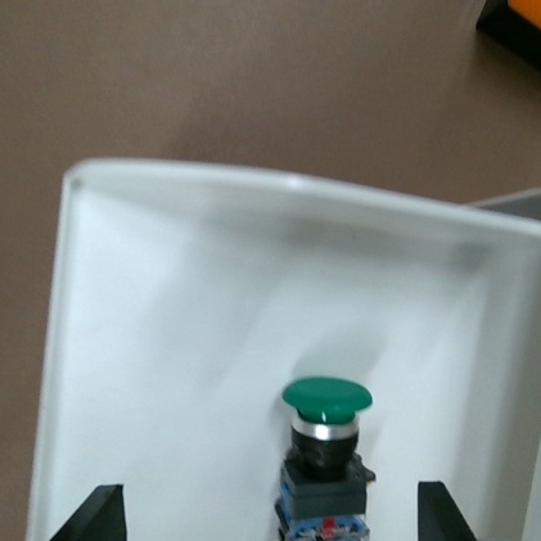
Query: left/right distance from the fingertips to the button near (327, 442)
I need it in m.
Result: Estimate: 0.021 meters right.
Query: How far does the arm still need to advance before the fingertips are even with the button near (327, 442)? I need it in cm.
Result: Something like 5.2 centimeters.
